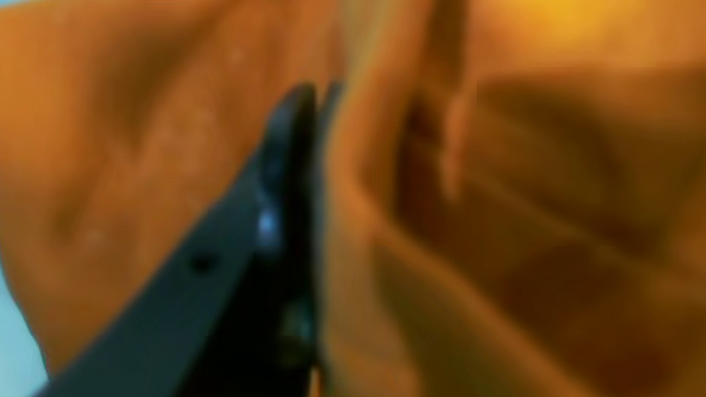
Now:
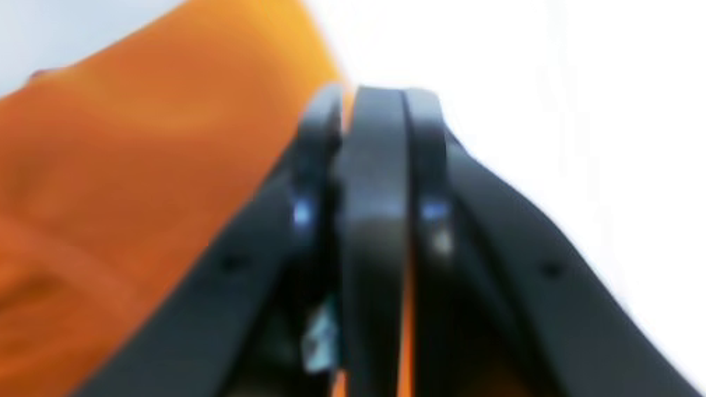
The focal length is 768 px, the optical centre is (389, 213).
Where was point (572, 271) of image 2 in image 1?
on the gripper
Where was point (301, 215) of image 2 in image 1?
on the gripper
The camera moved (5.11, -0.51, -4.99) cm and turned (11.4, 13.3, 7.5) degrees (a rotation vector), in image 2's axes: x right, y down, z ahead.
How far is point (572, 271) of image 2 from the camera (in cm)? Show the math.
Match in image 1: it moves with the camera, so can't triangulate
Depth ≈ 8.3 cm
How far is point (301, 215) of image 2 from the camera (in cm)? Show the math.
Match in image 1: it moves with the camera, so can't triangulate
Depth ≈ 9.2 cm
